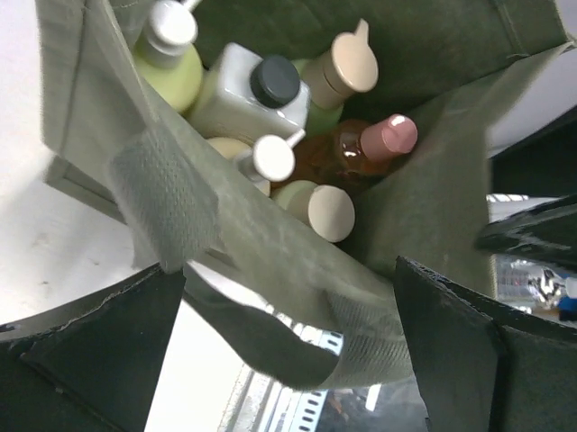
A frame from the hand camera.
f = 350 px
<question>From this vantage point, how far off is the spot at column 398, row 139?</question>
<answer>Approx. 27.1 centimetres</answer>
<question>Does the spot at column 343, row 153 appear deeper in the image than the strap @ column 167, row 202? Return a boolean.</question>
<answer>True</answer>
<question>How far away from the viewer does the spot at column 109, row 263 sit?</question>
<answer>Approx. 33.4 centimetres</answer>
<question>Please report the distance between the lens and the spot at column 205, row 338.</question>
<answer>Approx. 37.4 centimetres</answer>
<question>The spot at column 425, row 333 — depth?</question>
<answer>Approx. 11.3 centimetres</answer>
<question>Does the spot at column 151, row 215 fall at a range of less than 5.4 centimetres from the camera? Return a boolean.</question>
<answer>False</answer>
